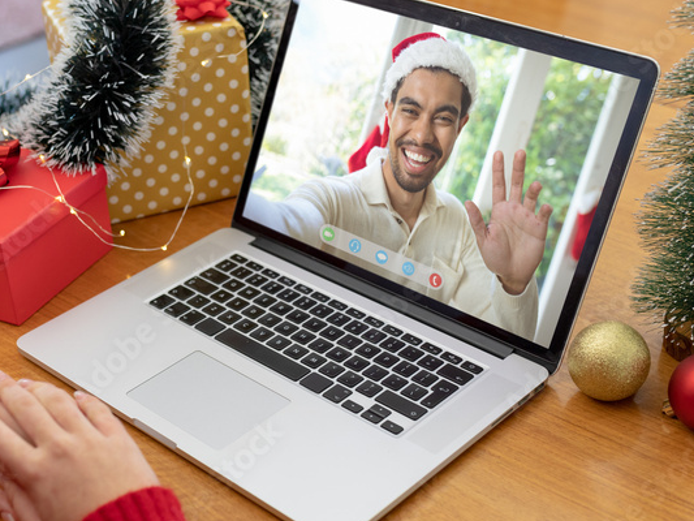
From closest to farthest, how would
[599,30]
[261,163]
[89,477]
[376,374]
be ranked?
[89,477] < [376,374] < [261,163] < [599,30]

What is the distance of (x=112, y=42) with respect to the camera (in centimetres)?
89

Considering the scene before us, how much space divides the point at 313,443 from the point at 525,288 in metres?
0.22

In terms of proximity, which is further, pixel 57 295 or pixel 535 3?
pixel 535 3

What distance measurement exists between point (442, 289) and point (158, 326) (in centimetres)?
25

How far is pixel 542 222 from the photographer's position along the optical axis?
2.56ft

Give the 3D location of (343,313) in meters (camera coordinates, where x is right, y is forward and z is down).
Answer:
(0.00, 0.84, 0.05)

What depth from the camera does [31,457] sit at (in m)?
0.63

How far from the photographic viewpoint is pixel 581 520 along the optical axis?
66 centimetres

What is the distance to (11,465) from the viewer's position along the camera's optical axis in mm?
635

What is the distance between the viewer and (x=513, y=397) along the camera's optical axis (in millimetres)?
753

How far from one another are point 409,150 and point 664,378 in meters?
0.28

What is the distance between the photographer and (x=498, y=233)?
0.80m

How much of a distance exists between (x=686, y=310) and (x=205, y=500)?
0.42 meters

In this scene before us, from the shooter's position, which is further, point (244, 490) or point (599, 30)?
point (599, 30)

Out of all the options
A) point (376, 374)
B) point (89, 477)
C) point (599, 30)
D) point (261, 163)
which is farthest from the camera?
point (599, 30)

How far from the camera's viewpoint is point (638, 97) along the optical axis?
0.75m

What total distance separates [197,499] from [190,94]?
1.47ft

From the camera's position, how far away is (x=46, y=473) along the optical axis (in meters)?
0.62

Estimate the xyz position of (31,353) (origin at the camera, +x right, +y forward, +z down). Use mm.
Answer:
(-266, 788, 78)

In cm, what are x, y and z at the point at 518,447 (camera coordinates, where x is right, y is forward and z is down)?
(13, 73, 14)

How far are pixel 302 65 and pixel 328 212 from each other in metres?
0.14
